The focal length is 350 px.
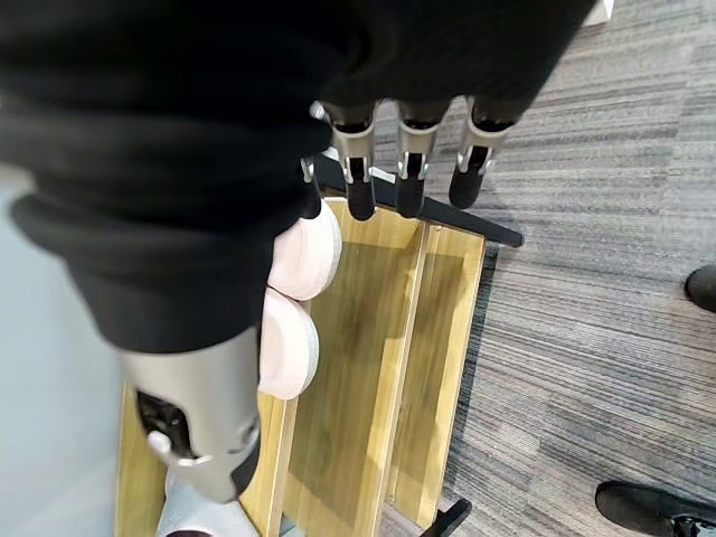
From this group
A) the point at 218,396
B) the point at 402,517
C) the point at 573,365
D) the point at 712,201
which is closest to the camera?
the point at 218,396

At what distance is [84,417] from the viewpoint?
0.406 meters

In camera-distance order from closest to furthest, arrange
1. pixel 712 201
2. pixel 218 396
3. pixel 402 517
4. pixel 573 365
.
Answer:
pixel 218 396, pixel 712 201, pixel 573 365, pixel 402 517

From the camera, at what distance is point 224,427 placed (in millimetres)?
65

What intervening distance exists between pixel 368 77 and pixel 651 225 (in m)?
0.625

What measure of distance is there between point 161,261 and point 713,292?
632 mm

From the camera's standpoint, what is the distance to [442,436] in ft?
2.025

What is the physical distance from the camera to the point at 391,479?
26.65 inches

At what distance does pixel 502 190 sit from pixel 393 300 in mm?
346

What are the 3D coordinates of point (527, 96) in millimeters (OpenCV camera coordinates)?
(41, -42, 78)

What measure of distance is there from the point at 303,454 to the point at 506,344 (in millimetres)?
406

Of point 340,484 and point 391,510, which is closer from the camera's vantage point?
point 340,484

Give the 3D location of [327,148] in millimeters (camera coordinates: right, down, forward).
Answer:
(-3, -25, 63)

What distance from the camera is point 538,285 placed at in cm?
60.5

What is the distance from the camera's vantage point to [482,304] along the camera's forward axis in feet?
2.199

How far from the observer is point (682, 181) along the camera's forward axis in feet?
1.578

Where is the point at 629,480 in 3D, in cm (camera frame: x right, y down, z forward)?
(41.9, 28.4, 51.4)

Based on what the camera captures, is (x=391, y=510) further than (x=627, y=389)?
Yes

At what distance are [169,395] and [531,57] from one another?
0.084 metres

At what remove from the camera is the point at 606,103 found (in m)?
0.539

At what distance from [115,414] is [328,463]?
0.305 m

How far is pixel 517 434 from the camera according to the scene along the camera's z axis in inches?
24.51

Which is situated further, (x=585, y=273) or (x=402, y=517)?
(x=402, y=517)
